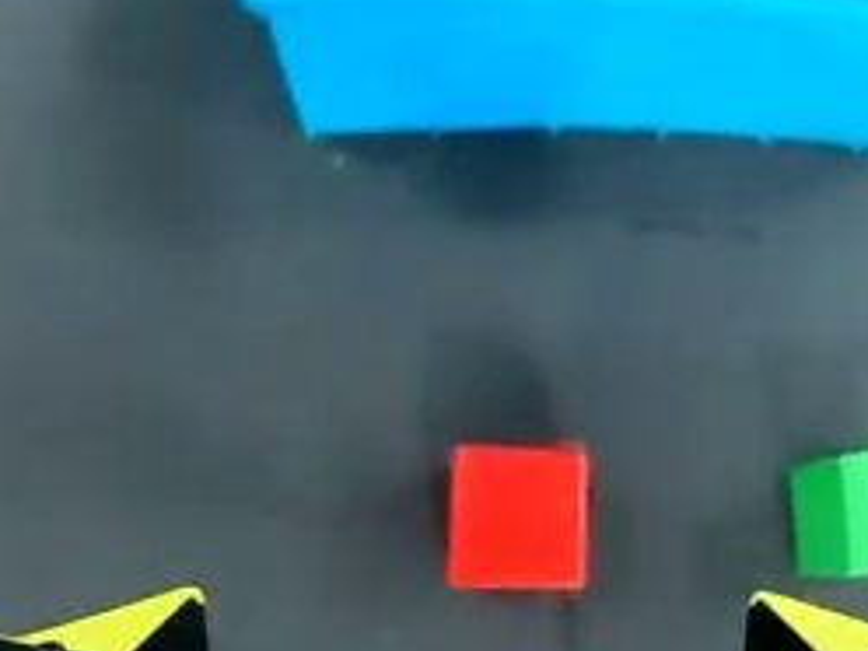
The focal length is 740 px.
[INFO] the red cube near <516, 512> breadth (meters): 0.031
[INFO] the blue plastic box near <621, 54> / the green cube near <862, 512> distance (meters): 0.130
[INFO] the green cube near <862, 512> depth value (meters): 0.159
